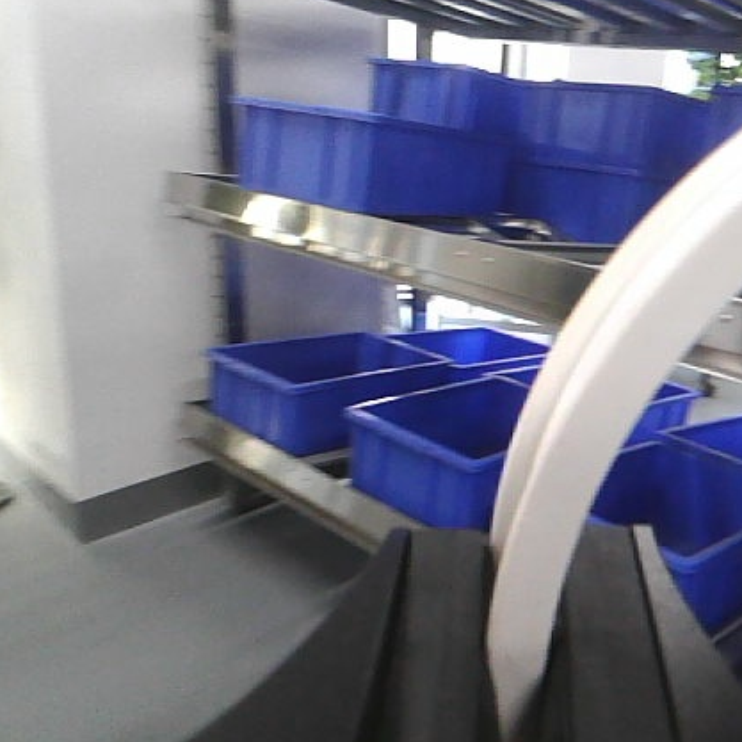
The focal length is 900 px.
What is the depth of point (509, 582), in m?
0.091
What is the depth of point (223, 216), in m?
1.853
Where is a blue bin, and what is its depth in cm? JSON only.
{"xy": [287, 392], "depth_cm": 187.5}
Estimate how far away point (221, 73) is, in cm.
203.6
